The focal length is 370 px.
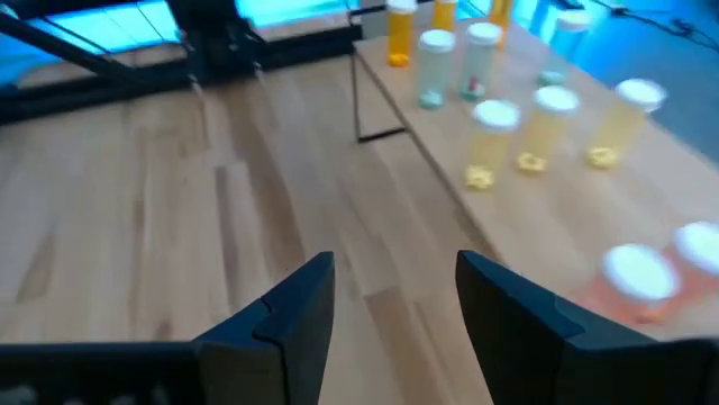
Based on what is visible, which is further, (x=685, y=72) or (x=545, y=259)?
(x=685, y=72)

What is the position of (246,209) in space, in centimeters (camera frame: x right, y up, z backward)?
(-14.8, -0.9, -44.7)

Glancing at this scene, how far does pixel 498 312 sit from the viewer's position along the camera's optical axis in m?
0.080

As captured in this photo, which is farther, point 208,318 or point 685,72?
point 685,72

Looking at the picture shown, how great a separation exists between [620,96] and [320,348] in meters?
0.257

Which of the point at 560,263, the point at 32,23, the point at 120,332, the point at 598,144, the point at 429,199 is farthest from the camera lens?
the point at 32,23

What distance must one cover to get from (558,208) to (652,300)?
114 mm

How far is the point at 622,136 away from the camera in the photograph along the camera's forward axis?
0.844 ft

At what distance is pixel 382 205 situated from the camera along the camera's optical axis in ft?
1.469

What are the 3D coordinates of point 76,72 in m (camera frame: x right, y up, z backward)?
(-0.528, 0.237, -0.654)

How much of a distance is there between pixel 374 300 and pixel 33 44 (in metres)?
0.594

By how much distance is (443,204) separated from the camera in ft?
1.461

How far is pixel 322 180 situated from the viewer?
1.565 ft

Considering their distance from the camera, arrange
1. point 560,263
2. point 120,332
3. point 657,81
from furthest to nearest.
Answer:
point 657,81 → point 120,332 → point 560,263

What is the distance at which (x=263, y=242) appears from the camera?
416mm

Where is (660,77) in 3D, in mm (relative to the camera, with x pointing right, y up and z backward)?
(1746, 747, -2143)

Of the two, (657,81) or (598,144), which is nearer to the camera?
(598,144)

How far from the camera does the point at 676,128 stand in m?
1.832

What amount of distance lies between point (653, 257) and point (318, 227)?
0.326m

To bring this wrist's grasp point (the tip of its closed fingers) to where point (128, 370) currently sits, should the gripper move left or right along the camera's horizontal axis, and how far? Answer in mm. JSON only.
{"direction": "left", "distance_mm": 34}

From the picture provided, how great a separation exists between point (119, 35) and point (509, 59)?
785 mm

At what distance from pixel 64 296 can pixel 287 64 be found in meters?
0.480

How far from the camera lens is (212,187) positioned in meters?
0.472

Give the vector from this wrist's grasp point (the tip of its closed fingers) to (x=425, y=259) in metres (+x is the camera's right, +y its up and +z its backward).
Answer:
(0.053, -0.043, -0.288)

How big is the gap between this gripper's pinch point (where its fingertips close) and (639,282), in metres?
0.112

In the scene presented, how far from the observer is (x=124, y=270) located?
39.6 centimetres

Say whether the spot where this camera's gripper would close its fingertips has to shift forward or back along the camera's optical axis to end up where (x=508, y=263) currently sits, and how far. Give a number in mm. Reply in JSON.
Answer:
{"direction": "forward", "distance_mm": 116}
